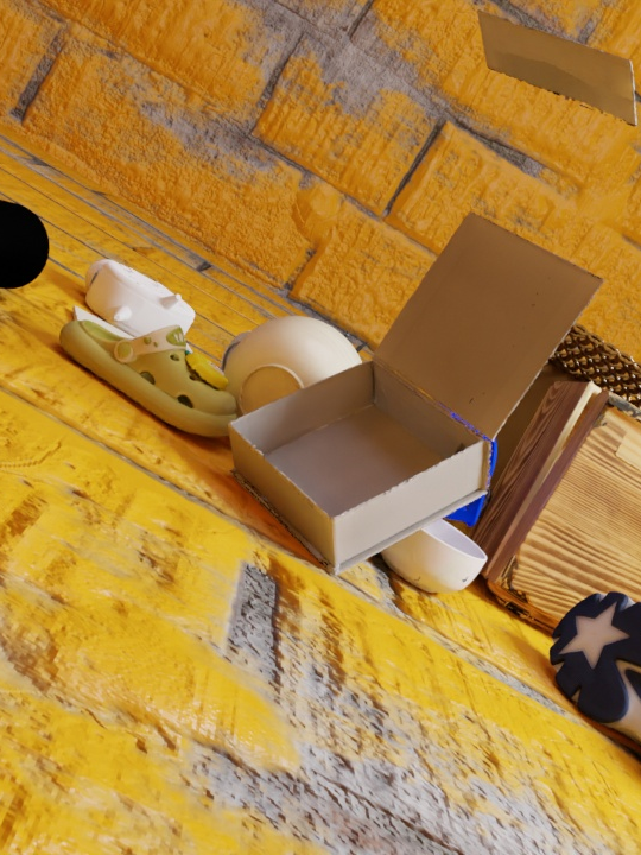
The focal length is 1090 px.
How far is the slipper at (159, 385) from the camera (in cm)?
102.1
